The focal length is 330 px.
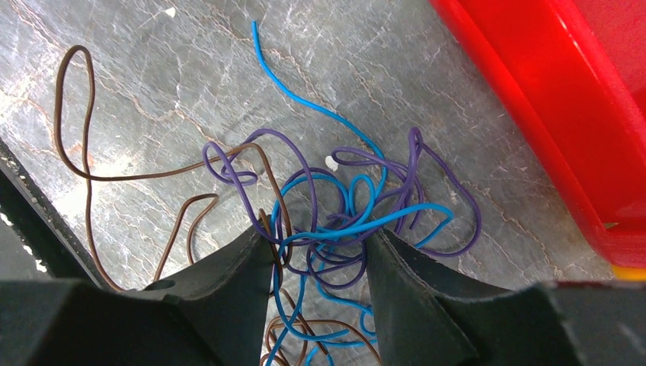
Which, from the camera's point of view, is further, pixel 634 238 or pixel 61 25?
pixel 61 25

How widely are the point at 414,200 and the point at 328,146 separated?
4.5cm

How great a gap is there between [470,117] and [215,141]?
0.375 ft

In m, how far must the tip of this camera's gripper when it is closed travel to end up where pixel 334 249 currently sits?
0.020

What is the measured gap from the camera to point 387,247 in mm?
103

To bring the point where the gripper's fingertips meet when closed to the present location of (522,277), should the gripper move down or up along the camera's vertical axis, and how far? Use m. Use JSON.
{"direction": "down", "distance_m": 0.025}

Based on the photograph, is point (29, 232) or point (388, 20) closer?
point (388, 20)

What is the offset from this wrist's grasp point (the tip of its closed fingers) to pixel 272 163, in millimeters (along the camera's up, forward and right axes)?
(27, 6, -22)

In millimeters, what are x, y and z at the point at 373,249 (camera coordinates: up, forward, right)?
(-25, 124, 20)

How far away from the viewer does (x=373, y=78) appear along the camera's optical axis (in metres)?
0.138

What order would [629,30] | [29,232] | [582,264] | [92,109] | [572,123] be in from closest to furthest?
[572,123] < [629,30] < [582,264] < [92,109] < [29,232]

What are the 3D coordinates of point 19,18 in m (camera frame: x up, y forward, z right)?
(0.080, 0.160, -0.147)

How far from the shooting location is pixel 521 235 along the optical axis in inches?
5.64

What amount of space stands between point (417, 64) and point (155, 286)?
0.121 m

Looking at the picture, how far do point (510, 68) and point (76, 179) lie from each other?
0.208 m

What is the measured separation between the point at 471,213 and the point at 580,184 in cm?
4.6

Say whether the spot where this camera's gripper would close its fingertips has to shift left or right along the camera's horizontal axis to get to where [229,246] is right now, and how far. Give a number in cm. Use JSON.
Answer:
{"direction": "left", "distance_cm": 2.8}

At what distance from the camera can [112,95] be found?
0.529 ft

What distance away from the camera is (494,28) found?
0.093 metres

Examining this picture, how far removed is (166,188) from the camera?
169mm

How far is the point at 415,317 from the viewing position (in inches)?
2.70

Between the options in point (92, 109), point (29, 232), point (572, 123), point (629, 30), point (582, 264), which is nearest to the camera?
point (572, 123)

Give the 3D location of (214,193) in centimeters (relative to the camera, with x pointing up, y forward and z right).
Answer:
(-0.5, 16.4, -5.3)

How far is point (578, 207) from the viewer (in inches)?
4.21

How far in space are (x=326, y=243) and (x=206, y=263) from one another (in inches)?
2.82

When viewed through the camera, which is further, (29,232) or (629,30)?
(29,232)

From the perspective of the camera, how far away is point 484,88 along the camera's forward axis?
13.2 centimetres
